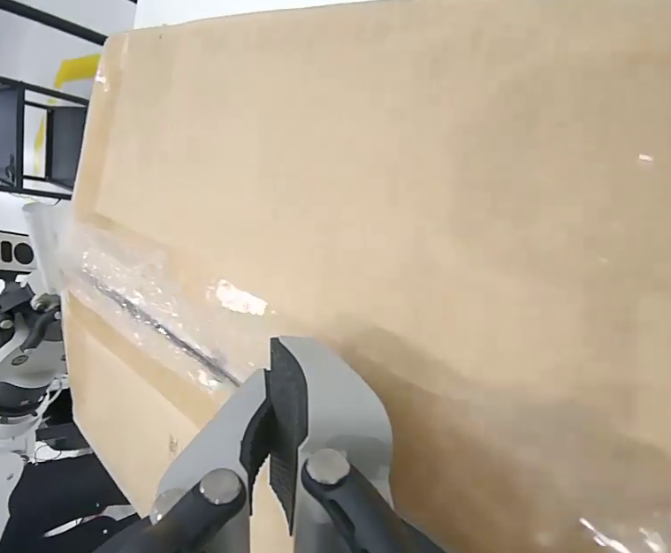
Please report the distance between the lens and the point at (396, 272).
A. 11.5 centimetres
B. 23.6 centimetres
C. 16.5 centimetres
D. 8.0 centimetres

A. 11.5 centimetres

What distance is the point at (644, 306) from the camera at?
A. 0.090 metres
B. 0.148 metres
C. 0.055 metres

A. 0.090 metres

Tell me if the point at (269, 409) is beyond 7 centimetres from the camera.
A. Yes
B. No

A. Yes

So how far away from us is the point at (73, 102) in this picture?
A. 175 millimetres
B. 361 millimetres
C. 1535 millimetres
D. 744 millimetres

C. 1535 millimetres

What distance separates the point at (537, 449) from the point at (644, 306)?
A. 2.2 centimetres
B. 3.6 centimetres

B. 3.6 centimetres

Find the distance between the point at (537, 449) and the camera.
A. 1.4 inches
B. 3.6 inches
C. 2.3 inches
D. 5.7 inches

B. 3.6 inches

